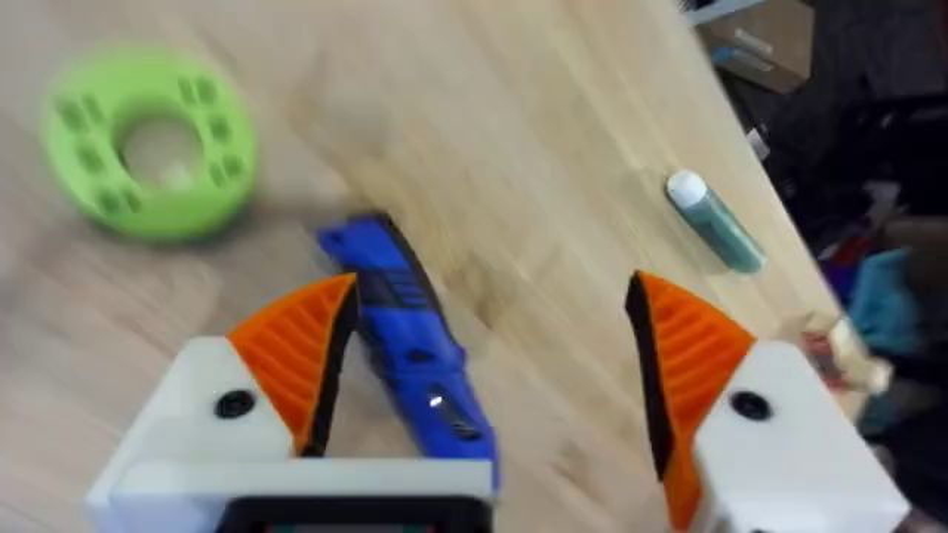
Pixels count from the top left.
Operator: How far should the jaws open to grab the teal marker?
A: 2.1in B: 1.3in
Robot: B
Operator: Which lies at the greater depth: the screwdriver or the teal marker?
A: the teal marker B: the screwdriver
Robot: A
